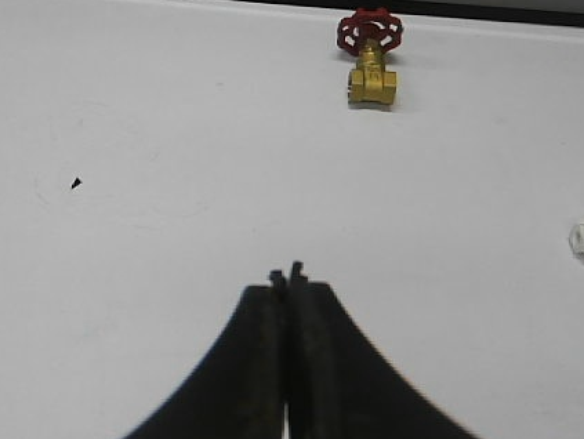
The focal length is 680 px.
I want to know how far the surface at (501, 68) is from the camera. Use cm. 54.6 cm
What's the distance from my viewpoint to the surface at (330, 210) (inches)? 17.2 in
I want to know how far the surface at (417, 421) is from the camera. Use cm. 7.7 cm
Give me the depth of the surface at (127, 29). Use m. 0.541 m
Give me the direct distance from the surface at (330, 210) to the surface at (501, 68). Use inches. 8.5 in
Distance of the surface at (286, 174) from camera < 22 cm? no
